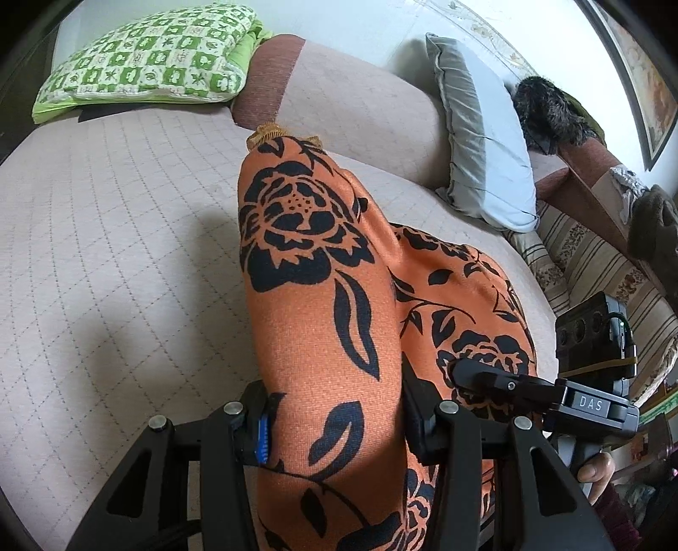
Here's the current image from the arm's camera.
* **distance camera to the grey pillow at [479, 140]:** 475 mm
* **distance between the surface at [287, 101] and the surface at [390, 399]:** 574 mm
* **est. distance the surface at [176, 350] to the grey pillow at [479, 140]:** 680 mm
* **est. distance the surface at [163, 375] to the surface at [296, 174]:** 170 mm
